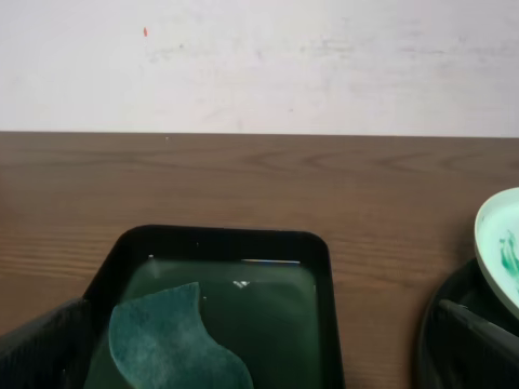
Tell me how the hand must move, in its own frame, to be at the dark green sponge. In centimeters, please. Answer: Left by 6.8 cm; down by 15.0 cm; forward by 11.0 cm
